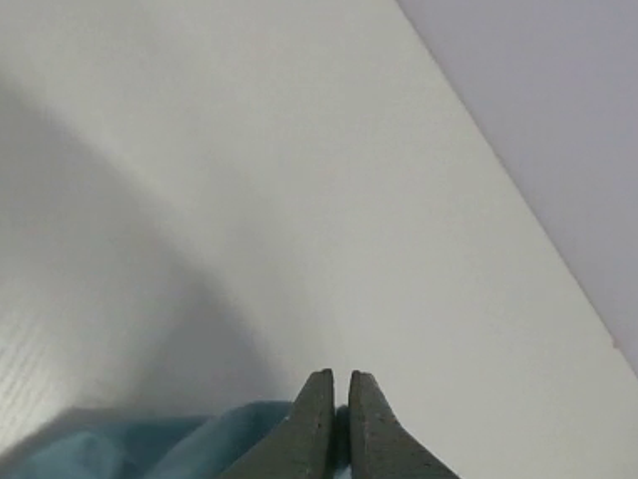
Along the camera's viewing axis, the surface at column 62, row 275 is 7.7 inches out.
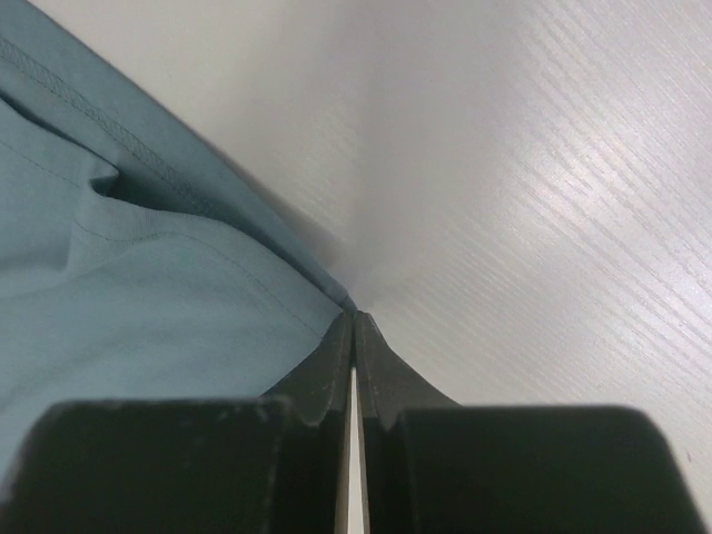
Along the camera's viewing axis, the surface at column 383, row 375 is 3.6 inches out.
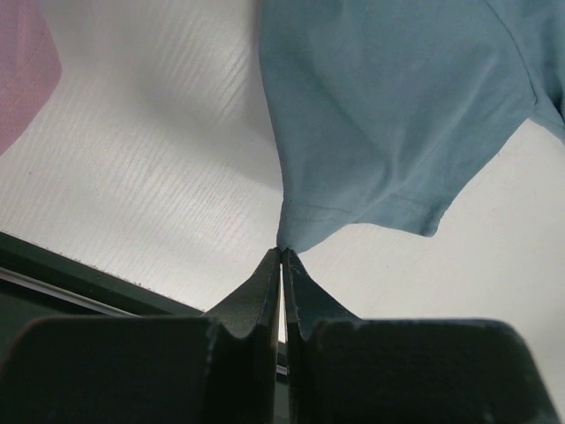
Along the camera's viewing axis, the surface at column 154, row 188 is 8.2 inches out.
